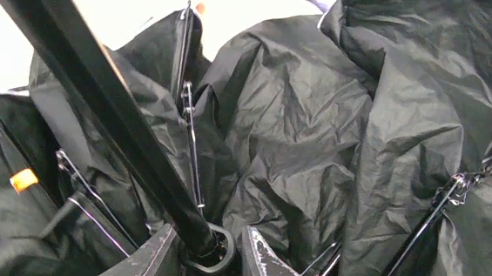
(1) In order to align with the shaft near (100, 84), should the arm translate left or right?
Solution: left
